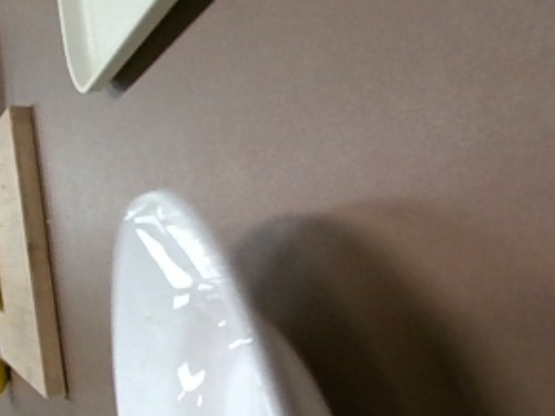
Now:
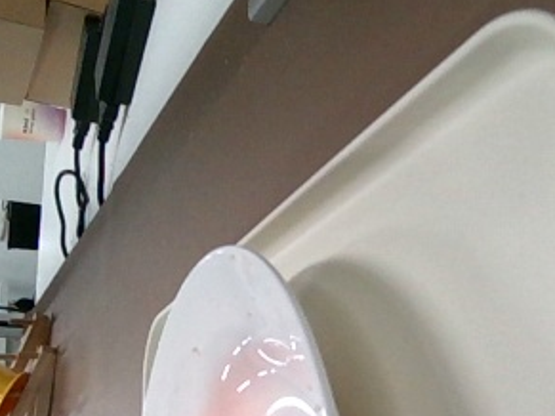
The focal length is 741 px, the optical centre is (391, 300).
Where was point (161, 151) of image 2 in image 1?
out of view
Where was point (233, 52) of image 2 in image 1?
out of view
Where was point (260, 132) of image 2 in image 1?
out of view
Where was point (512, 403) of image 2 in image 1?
out of view
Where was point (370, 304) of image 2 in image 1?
out of view
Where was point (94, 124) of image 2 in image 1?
out of view
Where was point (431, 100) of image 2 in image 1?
out of view
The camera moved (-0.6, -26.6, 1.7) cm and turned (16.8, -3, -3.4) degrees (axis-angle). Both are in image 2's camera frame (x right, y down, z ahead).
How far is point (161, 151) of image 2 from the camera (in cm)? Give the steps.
Same point in image 1: out of view, so can't triangulate
Depth ≈ 52.3 cm
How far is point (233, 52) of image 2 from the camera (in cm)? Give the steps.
Same point in image 1: out of view, so can't triangulate
Depth ≈ 39.5 cm
